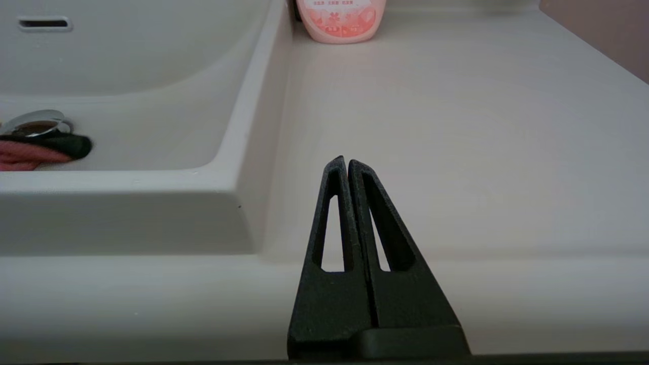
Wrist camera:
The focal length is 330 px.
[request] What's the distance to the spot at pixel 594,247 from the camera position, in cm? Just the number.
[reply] 20
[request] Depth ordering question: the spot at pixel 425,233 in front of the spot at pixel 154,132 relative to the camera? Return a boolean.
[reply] true
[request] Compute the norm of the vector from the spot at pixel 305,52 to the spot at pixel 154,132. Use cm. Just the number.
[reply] 19
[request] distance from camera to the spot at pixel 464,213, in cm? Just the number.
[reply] 22
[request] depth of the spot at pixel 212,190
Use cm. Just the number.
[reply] 16
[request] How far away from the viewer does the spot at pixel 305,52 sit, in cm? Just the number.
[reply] 38
